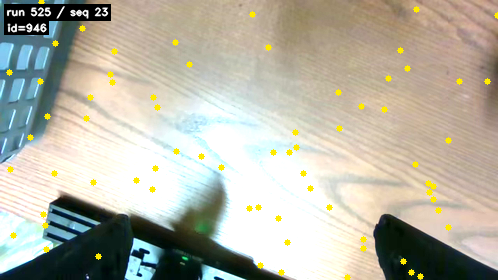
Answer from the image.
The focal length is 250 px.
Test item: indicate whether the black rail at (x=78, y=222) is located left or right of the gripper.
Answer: left
